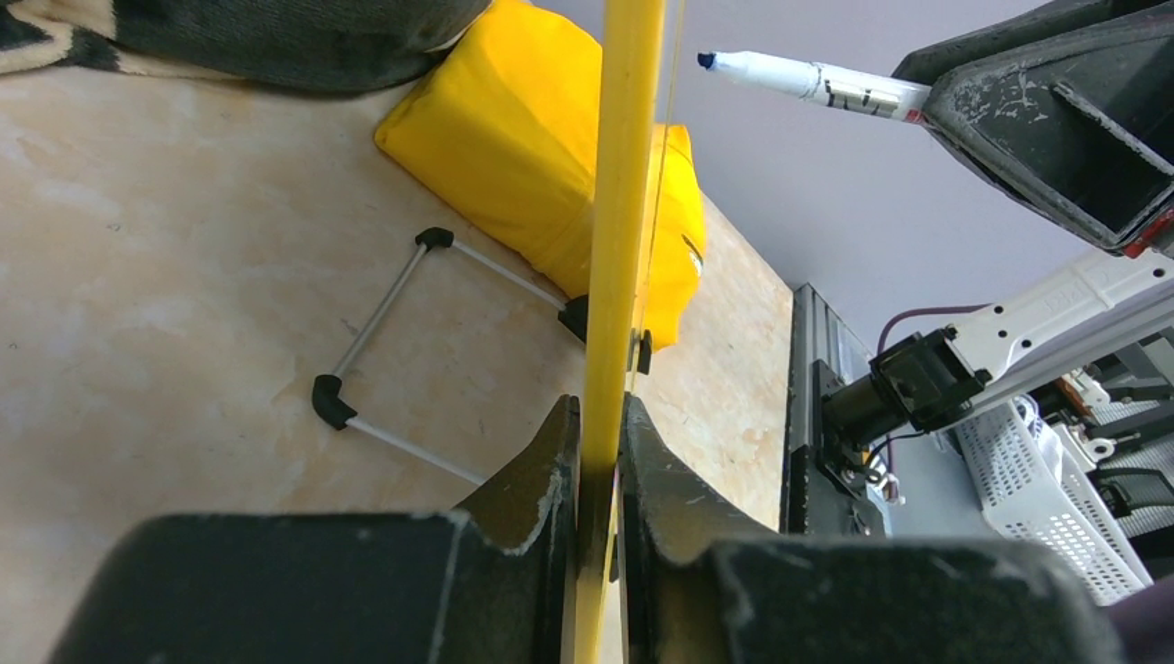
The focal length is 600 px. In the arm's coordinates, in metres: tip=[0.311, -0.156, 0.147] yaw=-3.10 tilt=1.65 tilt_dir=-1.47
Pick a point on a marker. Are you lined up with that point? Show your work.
Marker: at (829, 86)
Going straight down, the gripper lands at: (376, 592)
Error right in the picture ≈ 0.012 m
Error up in the picture ≈ 0.058 m
Picture right, in the arm's axes = (cos(yaw), sin(yaw)) = (cos(-3.10), sin(-3.10)) = (-0.999, -0.042)
Picture up, in the arm's axes = (-sin(yaw), cos(yaw)) = (0.042, -0.999)
Move = error right · picture right + error up · picture up = 0.012 · (-0.999, -0.042) + 0.058 · (0.042, -0.999) = (-0.010, -0.058) m
Goal = tip + move = (0.311, -0.156) + (-0.010, -0.058) = (0.301, -0.214) m
Distance to move = √((-0.010)² + (-0.058)²) = 0.059 m
Lined up (within 0.02 m)? 0.059 ≥ 0.02, so no
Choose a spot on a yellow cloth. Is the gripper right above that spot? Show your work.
Yellow cloth: at (490, 132)
Going straight down, the gripper lands at: (376, 592)
Error right in the picture ≈ -0.021 m (measured in the arm's xy plane; from this camera angle, the point appears right of the landing spot)
Error up in the picture ≈ 0.263 m
Picture right, in the arm's axes = (cos(yaw), sin(yaw)) = (cos(-3.10), sin(-3.10)) = (-0.999, -0.042)
Picture up, in the arm's axes = (-sin(yaw), cos(yaw)) = (0.042, -0.999)
Move = error right · picture right + error up · picture up = -0.021 · (-0.999, -0.042) + 0.263 · (0.042, -0.999) = (0.032, -0.262) m
Goal = tip + move = (0.311, -0.156) + (0.032, -0.262) = (0.343, -0.418) m
Distance to move = √(0.032² + (-0.262)²) = 0.264 m
Lined up (within 0.02 m)? 0.264 ≥ 0.02, so no
